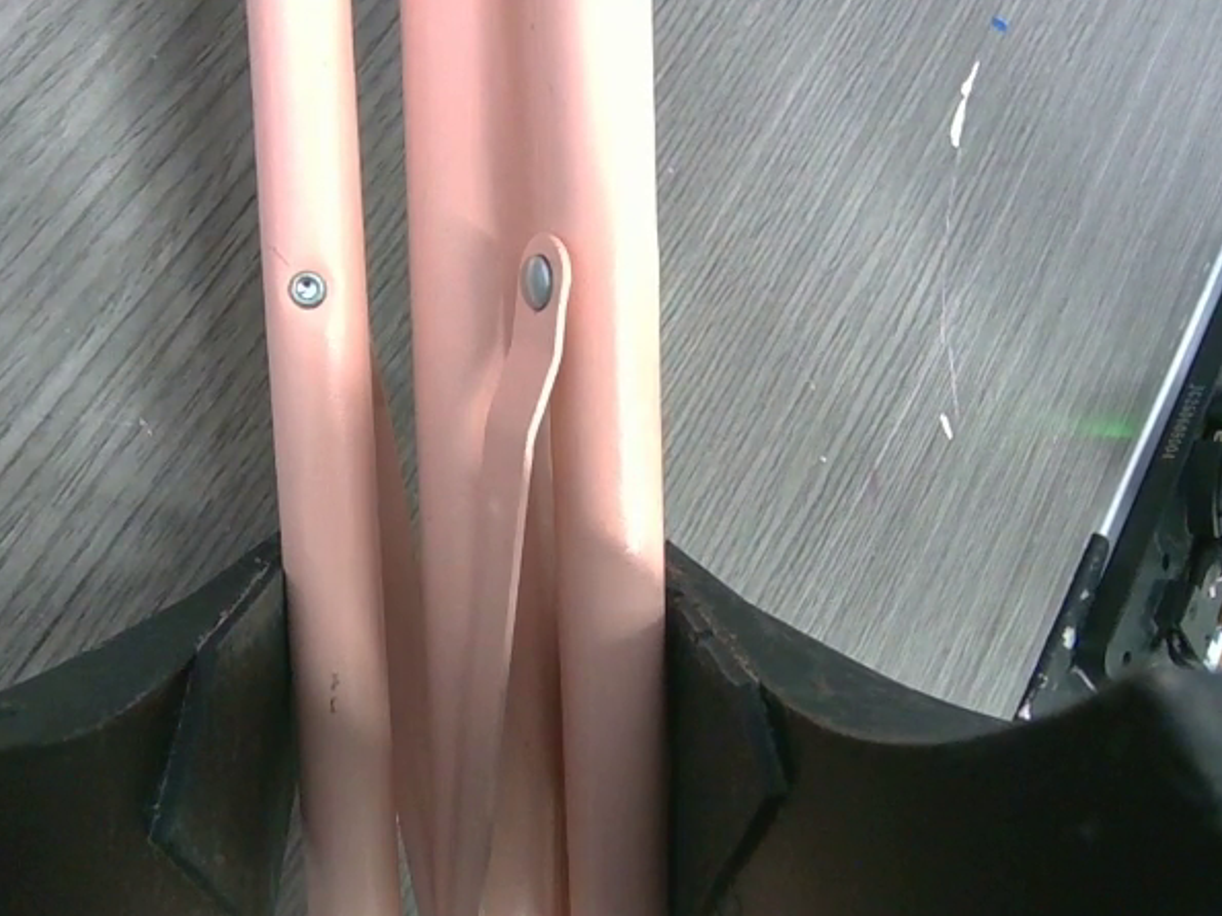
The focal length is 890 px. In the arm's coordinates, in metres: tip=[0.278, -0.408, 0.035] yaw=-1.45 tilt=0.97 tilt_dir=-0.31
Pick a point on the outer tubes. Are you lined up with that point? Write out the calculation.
Outer tubes: pixel (348, 760)
Going straight down, the gripper lands at: (422, 534)
Gap right in the picture ≈ -0.031 m
Gap up in the picture ≈ -0.022 m
Picture right, in the arm's axes = (cos(yaw), sin(yaw)) = (cos(-1.45), sin(-1.45)) = (0.121, -0.993)
Picture up, in the arm's axes = (-sin(yaw), cos(yaw)) = (0.993, 0.121)
Move = gap right * picture right + gap up * picture up = -0.031 * (0.121, -0.993) + (-0.022) * (0.993, 0.121) = (-0.026, 0.028) m
Goal = tip + move = (0.278, -0.408) + (-0.026, 0.028) = (0.252, -0.380) m
Length of the move = sqrt((-0.026)^2 + 0.028^2) = 0.038 m
Lined up (within 0.02 m)? 0.038 >= 0.02, so no
